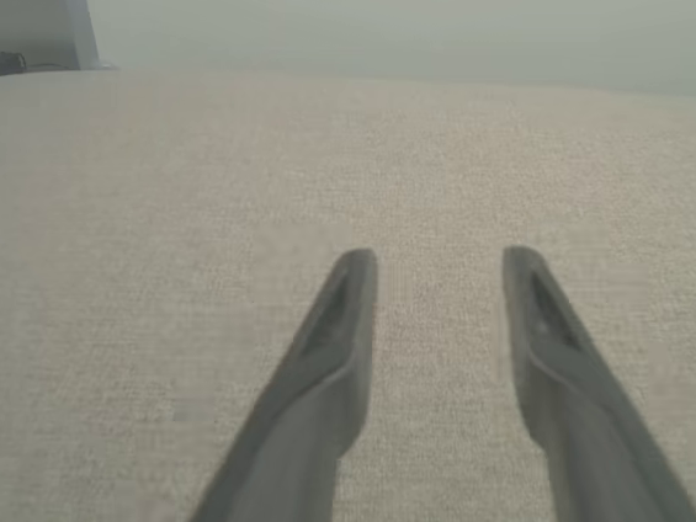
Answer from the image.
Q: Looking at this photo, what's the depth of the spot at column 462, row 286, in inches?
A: 10.8 in.
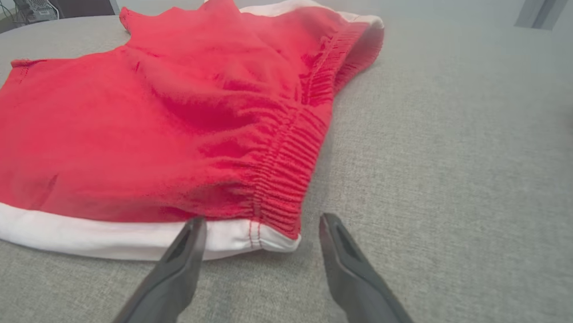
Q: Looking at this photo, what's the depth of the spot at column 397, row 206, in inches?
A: 5.4 in.
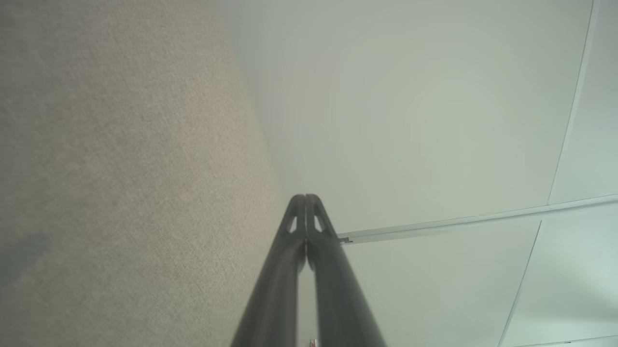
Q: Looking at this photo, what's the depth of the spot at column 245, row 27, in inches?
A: 26.5 in.
